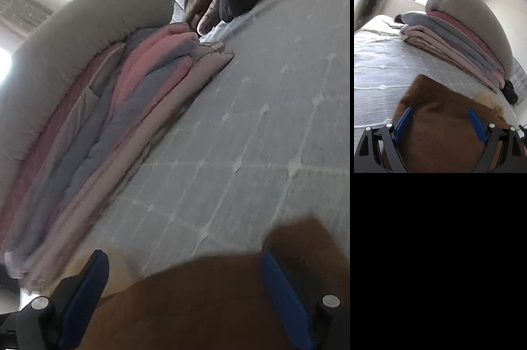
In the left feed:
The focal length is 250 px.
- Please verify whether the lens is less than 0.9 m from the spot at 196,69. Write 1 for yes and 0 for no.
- 1
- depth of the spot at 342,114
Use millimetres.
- about 160 mm
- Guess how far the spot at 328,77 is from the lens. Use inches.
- about 8 in
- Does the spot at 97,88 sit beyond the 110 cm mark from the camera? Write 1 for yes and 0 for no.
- 0
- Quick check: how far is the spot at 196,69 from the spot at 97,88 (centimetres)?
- about 21 cm
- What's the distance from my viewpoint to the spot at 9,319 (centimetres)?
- about 6 cm
